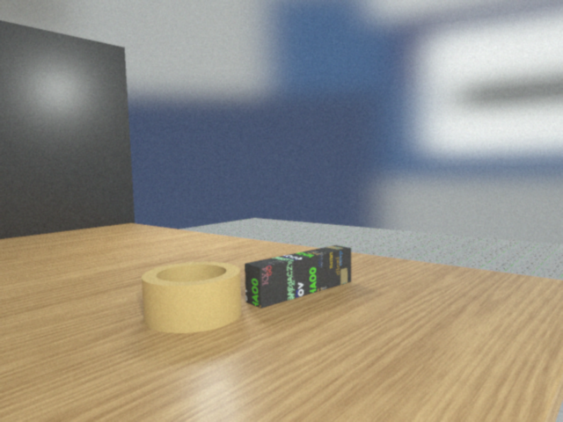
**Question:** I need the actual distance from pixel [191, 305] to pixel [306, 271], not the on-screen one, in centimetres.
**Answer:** 17

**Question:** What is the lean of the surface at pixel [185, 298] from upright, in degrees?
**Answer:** 0

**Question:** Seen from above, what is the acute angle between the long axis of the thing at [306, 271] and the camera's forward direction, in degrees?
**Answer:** 50

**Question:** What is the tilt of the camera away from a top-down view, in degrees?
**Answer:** 84

